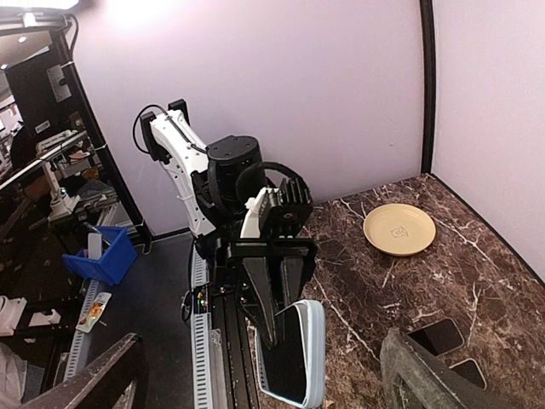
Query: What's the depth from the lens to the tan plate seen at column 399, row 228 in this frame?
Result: 0.738 m
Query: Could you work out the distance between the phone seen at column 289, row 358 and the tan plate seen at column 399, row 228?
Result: 0.651 m
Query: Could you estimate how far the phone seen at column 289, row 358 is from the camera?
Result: 0.191 m
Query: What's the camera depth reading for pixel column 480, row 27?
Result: 0.502 m
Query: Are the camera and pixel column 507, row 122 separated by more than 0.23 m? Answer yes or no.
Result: yes
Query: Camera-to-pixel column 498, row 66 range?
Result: 0.502 m
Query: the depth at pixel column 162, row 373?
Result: 0.535 m
